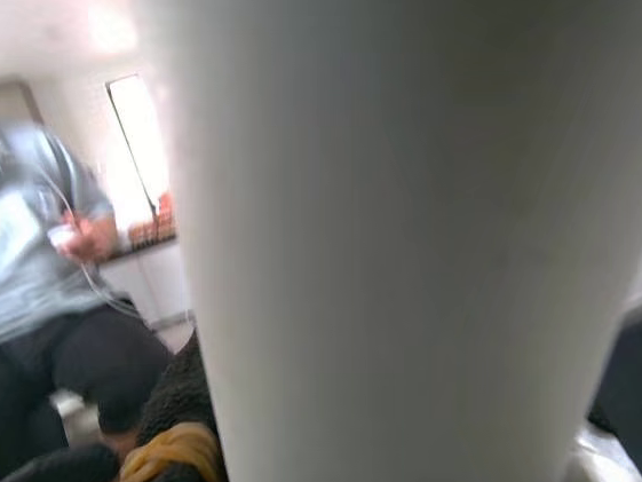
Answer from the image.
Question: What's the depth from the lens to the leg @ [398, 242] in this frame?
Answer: 5.1 centimeters

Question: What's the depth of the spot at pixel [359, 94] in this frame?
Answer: 4.7 centimeters

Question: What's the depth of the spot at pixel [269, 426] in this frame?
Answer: 6.2 centimeters

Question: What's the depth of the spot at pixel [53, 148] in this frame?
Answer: 111.7 centimeters

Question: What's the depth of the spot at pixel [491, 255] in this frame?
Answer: 5.1 centimeters

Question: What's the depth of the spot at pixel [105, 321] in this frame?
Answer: 95.9 centimeters

